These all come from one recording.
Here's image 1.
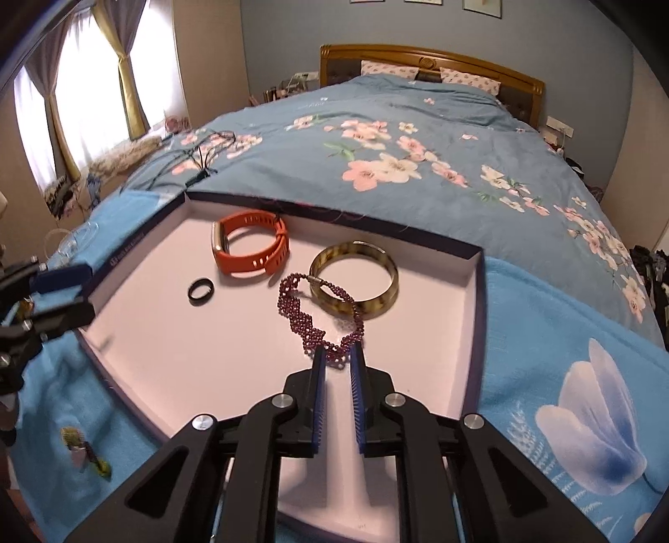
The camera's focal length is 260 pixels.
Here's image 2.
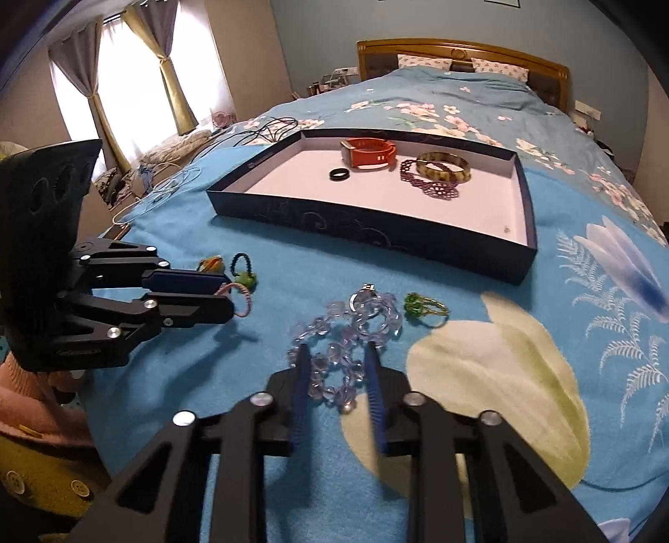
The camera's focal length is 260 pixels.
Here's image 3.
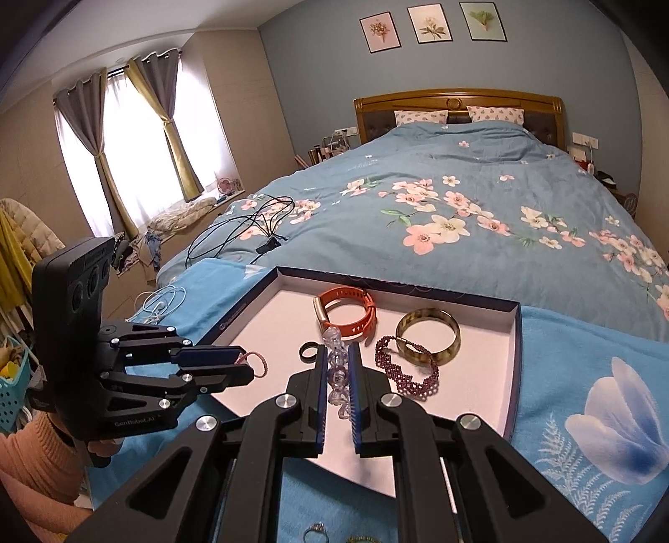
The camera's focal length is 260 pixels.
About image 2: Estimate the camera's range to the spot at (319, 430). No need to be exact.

roughly 11 cm

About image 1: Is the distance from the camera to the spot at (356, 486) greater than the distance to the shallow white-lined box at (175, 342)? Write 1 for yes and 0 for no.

0

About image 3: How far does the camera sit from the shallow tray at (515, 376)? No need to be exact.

roughly 15 cm

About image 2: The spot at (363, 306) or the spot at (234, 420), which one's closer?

the spot at (234, 420)

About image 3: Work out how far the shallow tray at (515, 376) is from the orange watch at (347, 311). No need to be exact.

roughly 19 cm

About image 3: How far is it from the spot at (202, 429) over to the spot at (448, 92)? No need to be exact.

roughly 227 cm

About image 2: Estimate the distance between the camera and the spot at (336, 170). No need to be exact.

roughly 26 cm

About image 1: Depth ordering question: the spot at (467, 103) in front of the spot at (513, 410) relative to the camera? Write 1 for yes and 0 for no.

0

